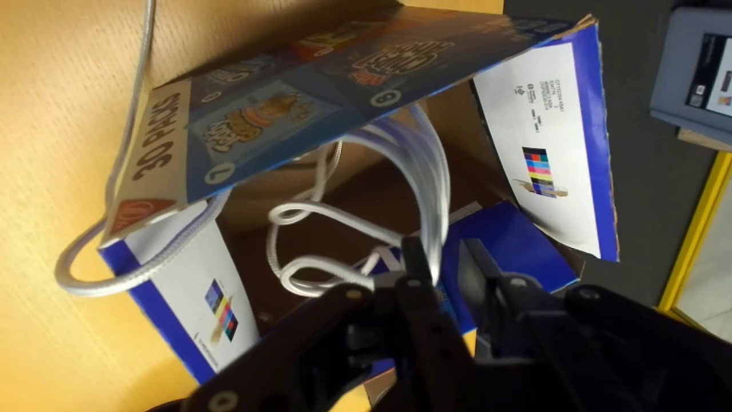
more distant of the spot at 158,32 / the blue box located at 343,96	spot at 158,32
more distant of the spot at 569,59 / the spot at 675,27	spot at 675,27
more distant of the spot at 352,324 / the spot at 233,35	spot at 233,35
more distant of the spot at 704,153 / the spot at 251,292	spot at 704,153
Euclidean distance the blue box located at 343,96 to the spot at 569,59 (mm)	109
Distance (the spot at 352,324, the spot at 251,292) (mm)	259
